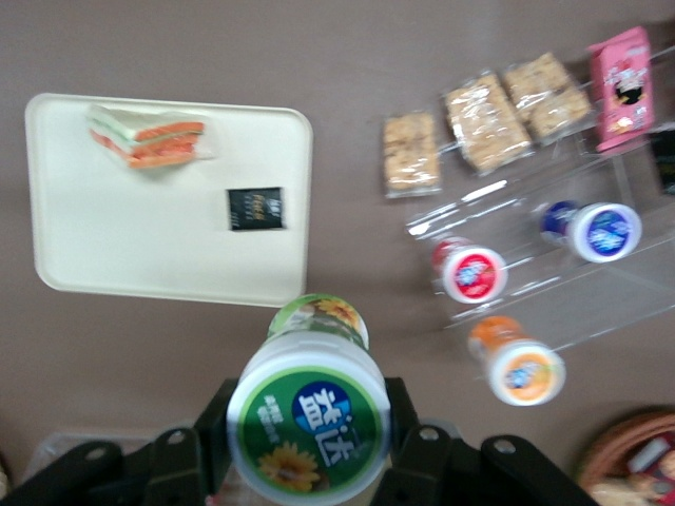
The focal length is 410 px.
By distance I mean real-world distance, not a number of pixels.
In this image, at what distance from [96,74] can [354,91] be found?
33.9 cm

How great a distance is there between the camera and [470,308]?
56.5 cm

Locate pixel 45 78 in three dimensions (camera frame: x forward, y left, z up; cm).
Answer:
(53.1, 39.0, 23.1)

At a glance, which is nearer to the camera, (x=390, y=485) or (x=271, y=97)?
(x=390, y=485)

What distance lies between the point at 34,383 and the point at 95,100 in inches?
16.95

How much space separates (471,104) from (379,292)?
26.8 cm

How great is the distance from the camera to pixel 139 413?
61.3 centimetres

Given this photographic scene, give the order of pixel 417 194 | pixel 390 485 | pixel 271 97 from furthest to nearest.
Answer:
pixel 271 97
pixel 417 194
pixel 390 485

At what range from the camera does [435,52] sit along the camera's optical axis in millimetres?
508

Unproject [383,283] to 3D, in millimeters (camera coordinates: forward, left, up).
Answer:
(563, -57, -41)

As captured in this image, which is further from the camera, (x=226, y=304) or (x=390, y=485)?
(x=226, y=304)

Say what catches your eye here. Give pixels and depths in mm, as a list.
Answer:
- sandwich (149, 138): 458 mm
- red gum bottle (471, 272): 383 mm
- black packet (255, 207): 522 mm
- tray (63, 211): 561 mm
- green gum (308, 405): 126 mm

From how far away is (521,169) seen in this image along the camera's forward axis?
1.734ft

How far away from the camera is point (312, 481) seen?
129 mm

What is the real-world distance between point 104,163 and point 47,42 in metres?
0.165

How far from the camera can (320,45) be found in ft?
1.678

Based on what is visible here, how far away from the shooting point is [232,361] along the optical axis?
0.592 m

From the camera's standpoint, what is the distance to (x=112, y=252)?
0.569 meters
